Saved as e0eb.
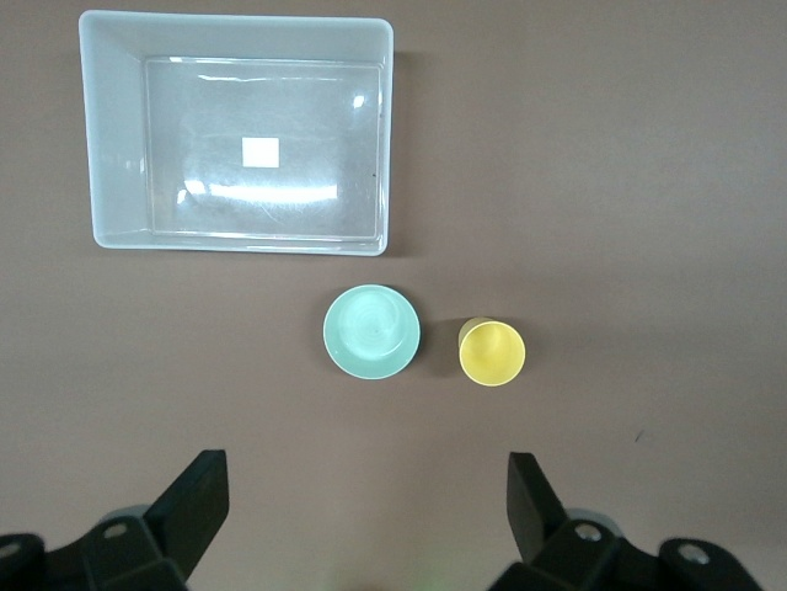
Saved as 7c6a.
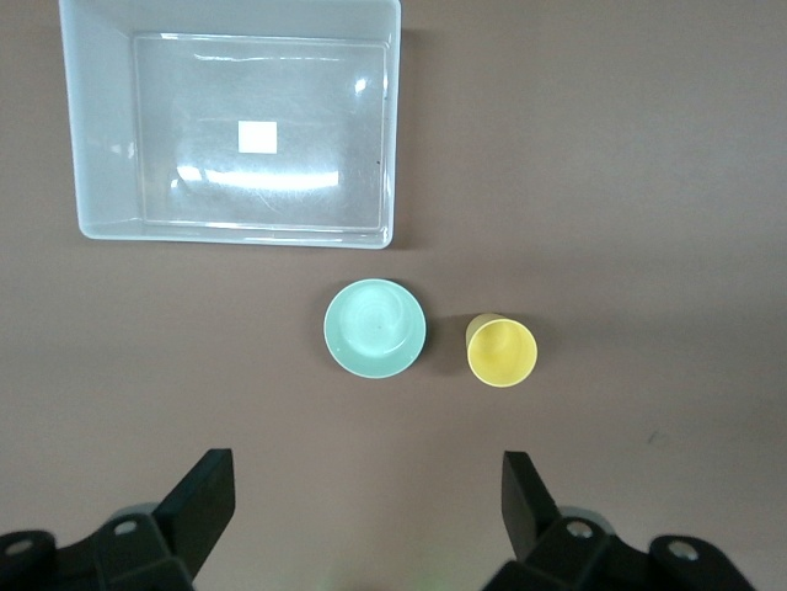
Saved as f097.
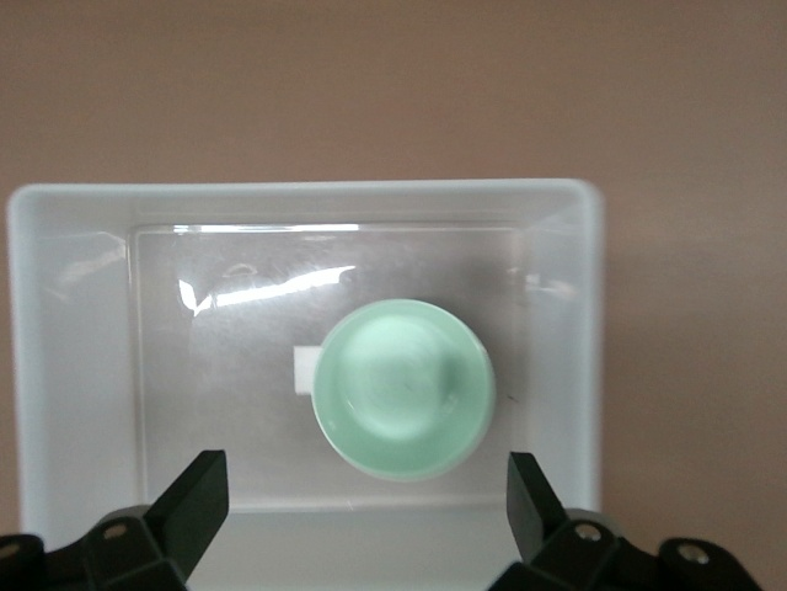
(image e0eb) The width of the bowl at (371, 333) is 126 mm.
